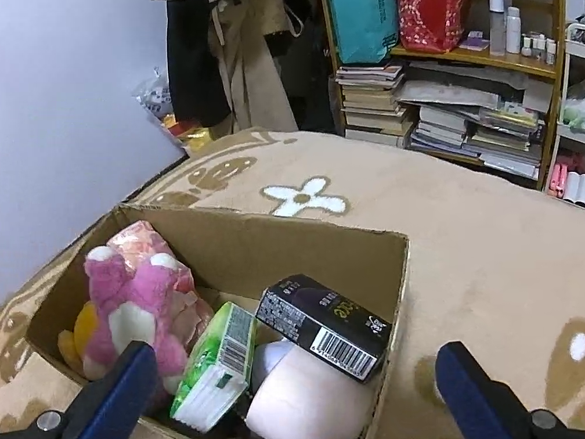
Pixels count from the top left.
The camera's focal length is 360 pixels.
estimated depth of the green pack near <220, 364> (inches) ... 7
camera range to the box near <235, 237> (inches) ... 10
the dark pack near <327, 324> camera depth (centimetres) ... 17
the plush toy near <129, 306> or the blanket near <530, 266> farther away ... blanket
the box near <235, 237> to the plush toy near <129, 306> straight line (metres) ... 0.09
